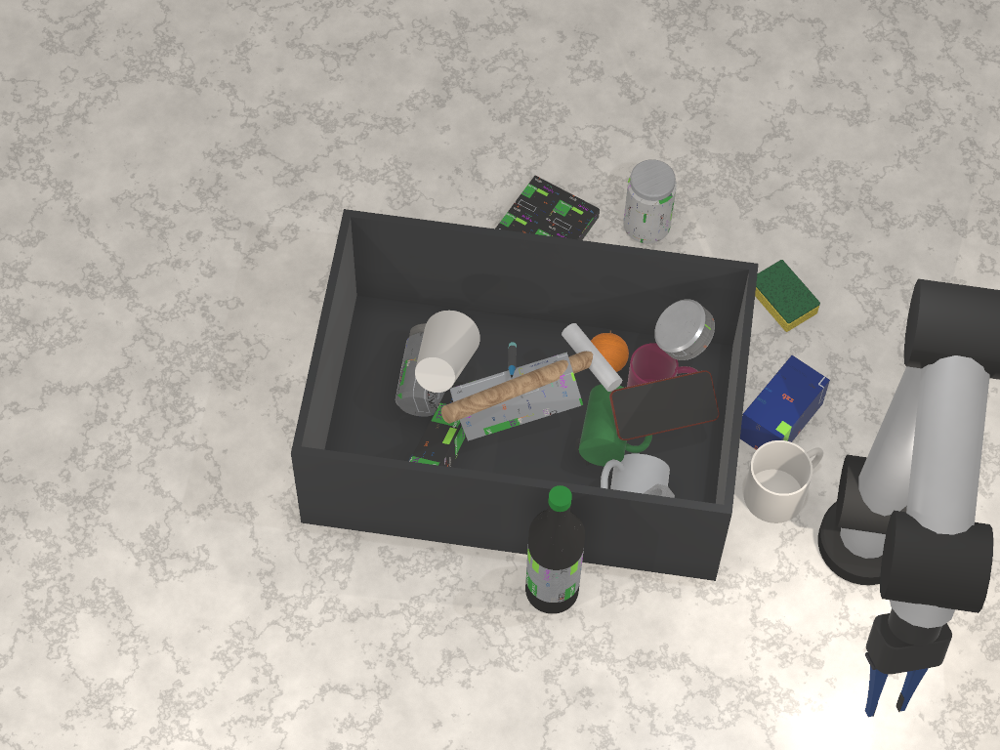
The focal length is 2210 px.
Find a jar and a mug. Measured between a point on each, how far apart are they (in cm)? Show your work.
Jar: pixel (649, 201), depth ~ 331.7 cm
Mug: pixel (779, 480), depth ~ 321.7 cm
Difference in the image plane ~ 45.4 cm
Depth difference = 331.7 - 321.7 = 10.0 cm
Straight-line distance = sqrt(difference in the image plane**2 + depth difference**2) = sqrt(45.4**2 + 10.0**2) = 46.5 cm
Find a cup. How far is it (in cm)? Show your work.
Pixel: (445, 350)
Edges: (422, 336), (465, 365)
Apparent size = sqrt((465 - 422)**2 + (365 - 336)**2) = 52 px
True size ~ 7.4 cm
Distance from the camera = focal length * true size / apparent size = 2210 * 7.4 / 52 = 314.5 cm
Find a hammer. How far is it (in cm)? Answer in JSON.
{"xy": [539, 378], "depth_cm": 306.1}
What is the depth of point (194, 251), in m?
3.399
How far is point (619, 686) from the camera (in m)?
3.062
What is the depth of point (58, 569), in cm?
313.5
